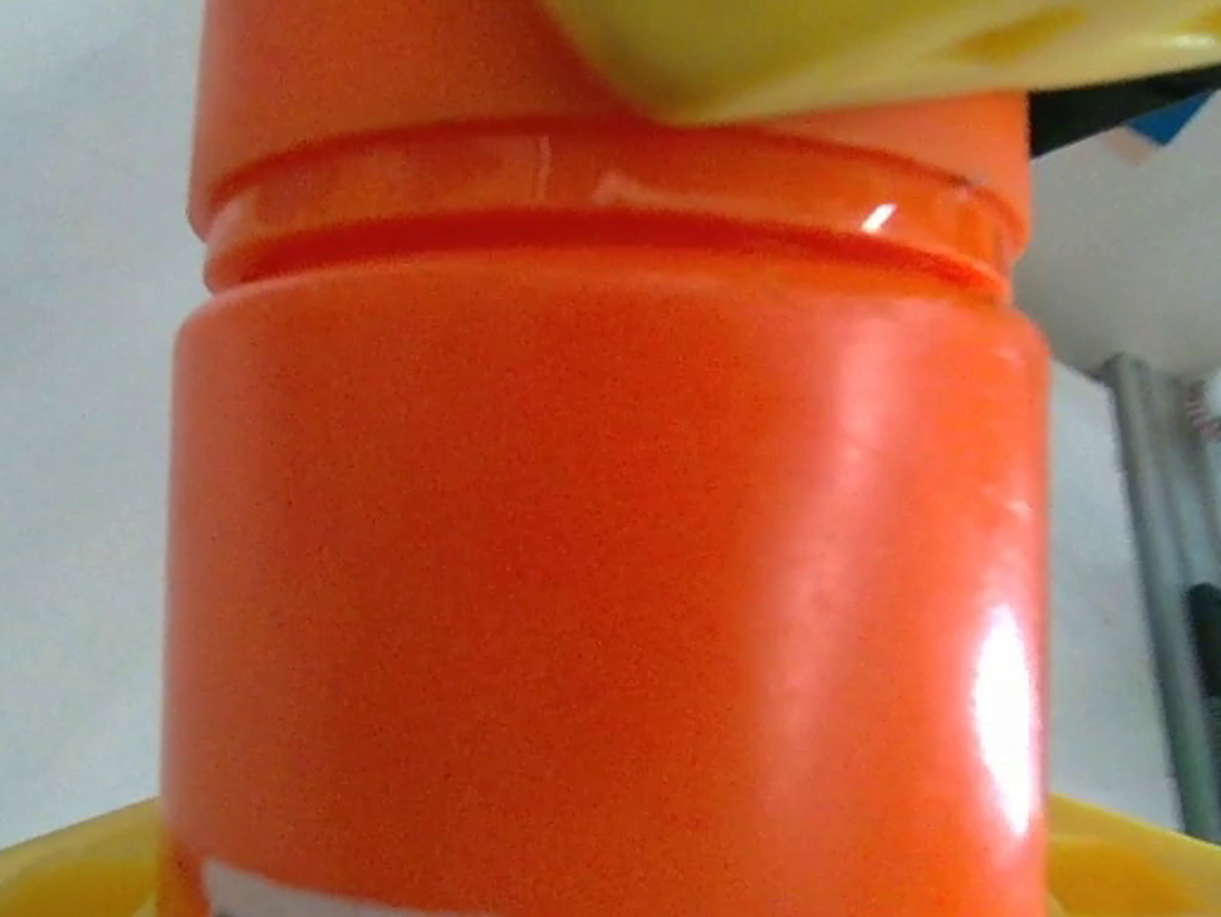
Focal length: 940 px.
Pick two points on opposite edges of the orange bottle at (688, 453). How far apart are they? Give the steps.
True size ≈ 5.8 cm
Opposite edges: (174, 450), (1043, 456)
Size in pixels = √((1043 - 174)² + (456 - 450)²) = 869 px
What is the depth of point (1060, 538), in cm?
48.6
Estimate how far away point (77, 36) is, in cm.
46.5
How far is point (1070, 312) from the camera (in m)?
0.643
